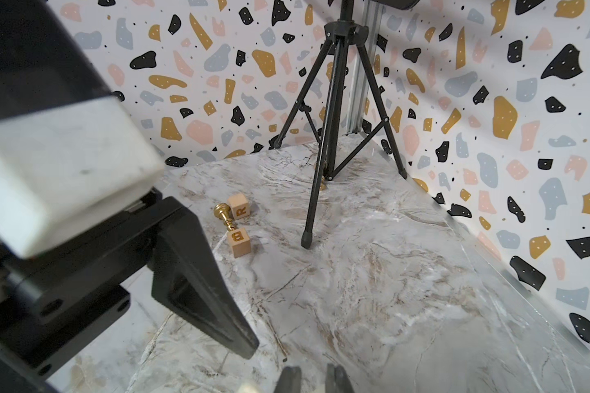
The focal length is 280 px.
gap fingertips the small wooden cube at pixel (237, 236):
36.7 centimetres
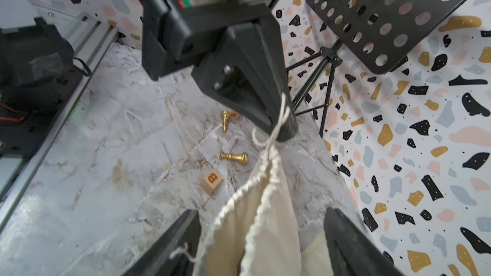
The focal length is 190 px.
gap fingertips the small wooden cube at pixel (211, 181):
31.2 centimetres
